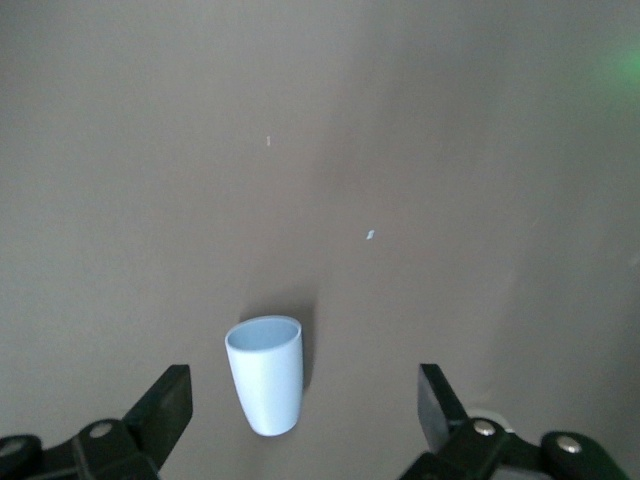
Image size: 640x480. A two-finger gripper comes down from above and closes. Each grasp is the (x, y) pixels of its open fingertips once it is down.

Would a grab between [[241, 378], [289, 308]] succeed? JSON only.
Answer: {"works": false, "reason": "slips"}

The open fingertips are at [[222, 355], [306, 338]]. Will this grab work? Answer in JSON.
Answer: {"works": true}

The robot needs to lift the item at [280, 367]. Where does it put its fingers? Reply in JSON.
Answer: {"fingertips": [[222, 358], [306, 348]]}

